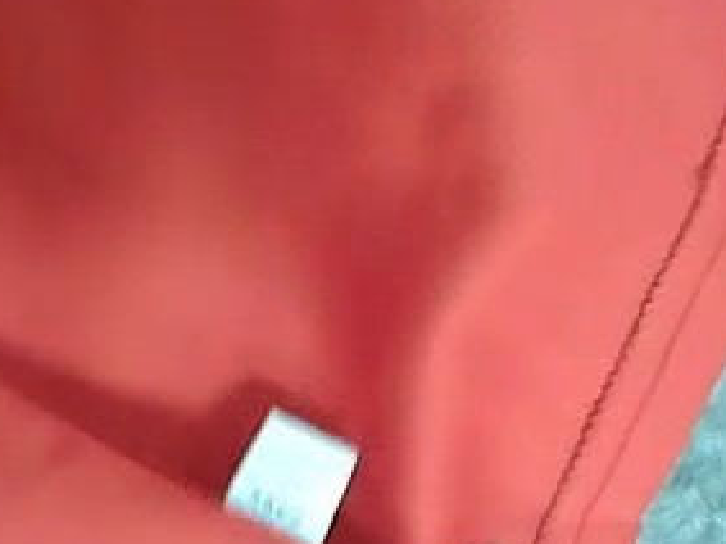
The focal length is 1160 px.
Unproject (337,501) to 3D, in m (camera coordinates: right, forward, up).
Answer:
(-0.004, 0.178, -0.036)

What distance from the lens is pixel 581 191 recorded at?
171mm

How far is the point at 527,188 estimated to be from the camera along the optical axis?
6.65 inches

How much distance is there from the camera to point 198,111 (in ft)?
0.564

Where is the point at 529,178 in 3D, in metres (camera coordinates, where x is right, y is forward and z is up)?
(0.024, 0.169, 0.013)

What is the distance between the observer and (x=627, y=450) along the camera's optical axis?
183mm

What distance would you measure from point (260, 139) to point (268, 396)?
3.9 cm

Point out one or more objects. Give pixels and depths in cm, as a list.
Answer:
- red shirt (165, 165): 17.3 cm
- small white tag (286, 476): 17.8 cm

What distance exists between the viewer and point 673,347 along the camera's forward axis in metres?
0.180

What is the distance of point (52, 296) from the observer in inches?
6.88

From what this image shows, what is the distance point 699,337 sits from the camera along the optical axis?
18.1cm

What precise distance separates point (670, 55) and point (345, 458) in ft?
0.250

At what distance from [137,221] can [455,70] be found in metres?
0.051

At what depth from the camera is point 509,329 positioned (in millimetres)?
174

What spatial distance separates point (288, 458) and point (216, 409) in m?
0.013
